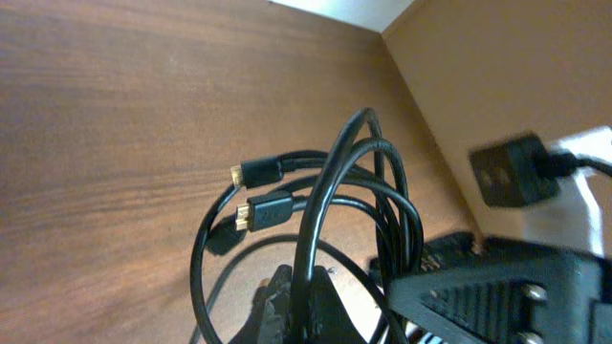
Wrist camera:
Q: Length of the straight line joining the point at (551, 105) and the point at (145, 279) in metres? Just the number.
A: 0.882
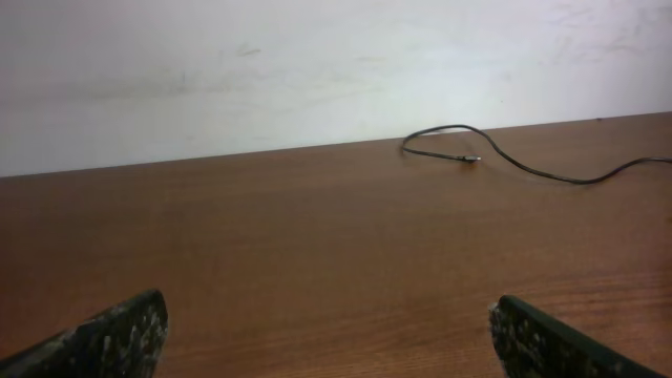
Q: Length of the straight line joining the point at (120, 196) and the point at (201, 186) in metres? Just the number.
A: 0.119
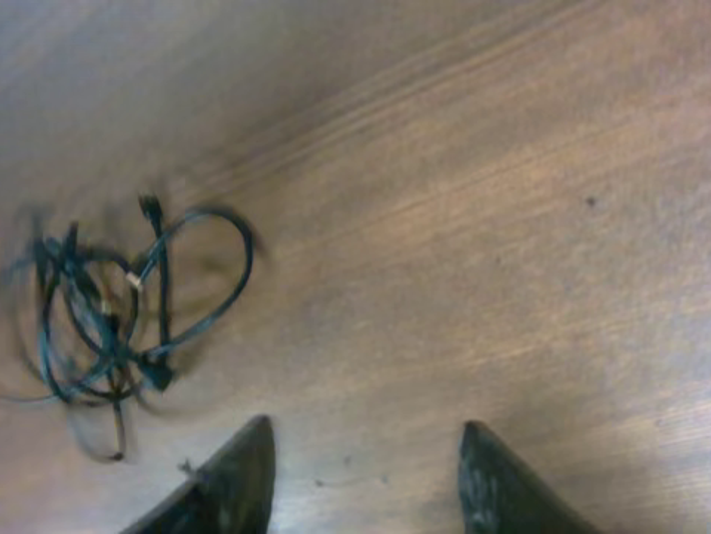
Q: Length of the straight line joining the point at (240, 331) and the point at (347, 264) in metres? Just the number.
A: 0.105
